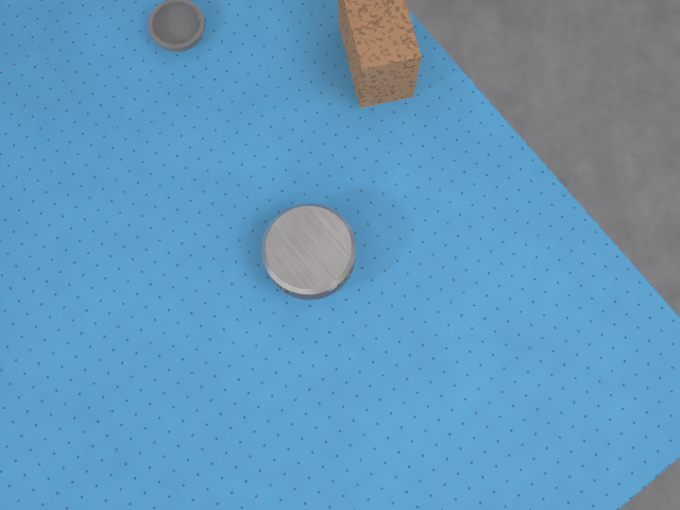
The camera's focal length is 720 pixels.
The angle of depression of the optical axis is 76 degrees.
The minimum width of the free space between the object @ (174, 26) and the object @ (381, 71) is 13.5 cm.
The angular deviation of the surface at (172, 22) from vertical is 90 degrees.
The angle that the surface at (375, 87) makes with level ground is 90 degrees.
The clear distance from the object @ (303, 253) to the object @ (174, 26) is 20.4 cm.
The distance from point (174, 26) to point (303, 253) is 28.4 cm.
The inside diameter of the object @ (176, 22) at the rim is 4.8 cm.
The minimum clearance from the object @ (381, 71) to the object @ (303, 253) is 11.6 cm.
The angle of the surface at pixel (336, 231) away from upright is 90 degrees.
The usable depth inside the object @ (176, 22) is 1.0 cm.
